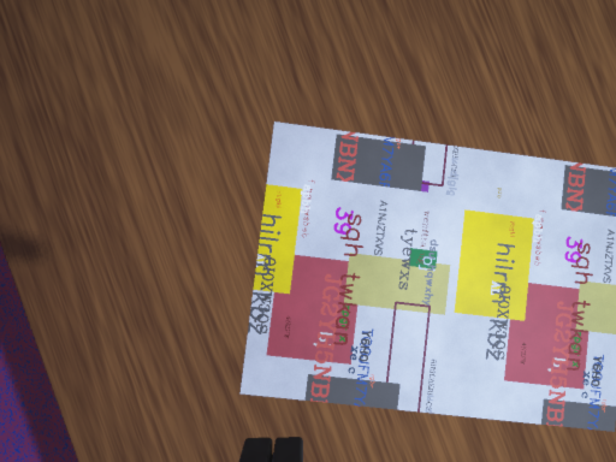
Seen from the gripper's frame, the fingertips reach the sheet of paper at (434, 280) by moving 4 in right, 1 in up and 8 in forward.
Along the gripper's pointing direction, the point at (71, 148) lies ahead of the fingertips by 8 in.
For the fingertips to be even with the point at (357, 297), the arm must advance 8 in.
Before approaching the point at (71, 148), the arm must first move 7 in left and 5 in up.
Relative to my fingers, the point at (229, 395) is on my left.
